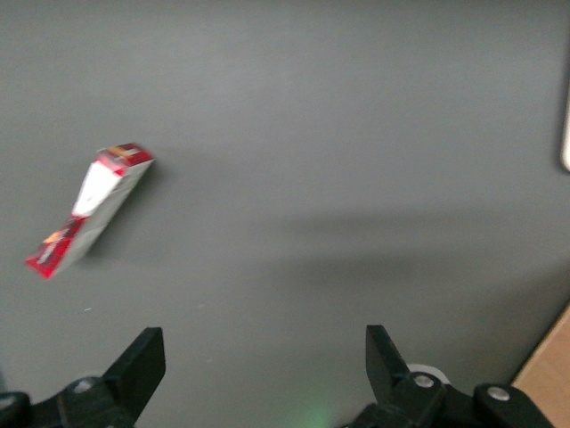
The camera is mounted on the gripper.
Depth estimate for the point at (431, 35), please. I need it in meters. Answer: 0.497 meters
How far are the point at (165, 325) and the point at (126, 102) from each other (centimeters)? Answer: 37.8 centimeters
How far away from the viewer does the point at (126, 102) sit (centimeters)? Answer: 52.2 centimeters
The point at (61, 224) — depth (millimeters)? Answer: 569 millimeters
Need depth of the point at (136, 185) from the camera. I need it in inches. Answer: 21.8 inches
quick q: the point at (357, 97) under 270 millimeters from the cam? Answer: No
